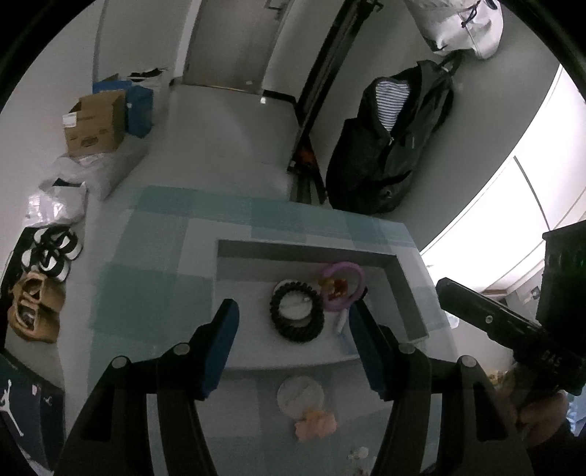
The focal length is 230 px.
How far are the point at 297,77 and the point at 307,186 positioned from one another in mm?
1536

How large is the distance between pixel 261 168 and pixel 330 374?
1043mm

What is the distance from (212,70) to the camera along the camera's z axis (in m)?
1.580

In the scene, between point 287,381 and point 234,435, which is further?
point 287,381

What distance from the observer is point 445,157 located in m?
0.396

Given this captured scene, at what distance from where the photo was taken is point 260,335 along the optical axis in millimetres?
186

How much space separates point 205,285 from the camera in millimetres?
199

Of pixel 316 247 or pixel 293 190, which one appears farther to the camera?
pixel 293 190

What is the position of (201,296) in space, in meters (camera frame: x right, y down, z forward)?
(-0.083, 0.043, 0.191)

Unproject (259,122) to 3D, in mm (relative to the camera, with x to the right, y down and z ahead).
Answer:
(-238, -908, 1427)

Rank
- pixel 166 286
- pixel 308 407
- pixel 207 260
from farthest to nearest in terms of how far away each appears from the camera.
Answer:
1. pixel 207 260
2. pixel 166 286
3. pixel 308 407

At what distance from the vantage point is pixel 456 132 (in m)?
0.357

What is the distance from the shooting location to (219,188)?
89.5cm

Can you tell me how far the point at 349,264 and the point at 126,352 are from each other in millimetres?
217

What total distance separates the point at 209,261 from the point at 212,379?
0.161m

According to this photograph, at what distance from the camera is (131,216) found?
0.208 meters

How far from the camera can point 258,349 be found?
0.178 m

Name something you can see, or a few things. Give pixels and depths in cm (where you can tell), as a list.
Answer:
- black jacket (388,147): 43.0 cm
- red-and-yellow charm (342,286): 22.7 cm
- pink ornament (316,426): 13.3 cm
- shallow grey box (256,253): 18.4 cm
- blue-checked cloth (154,293): 17.4 cm
- black coiled bracelet (297,311)
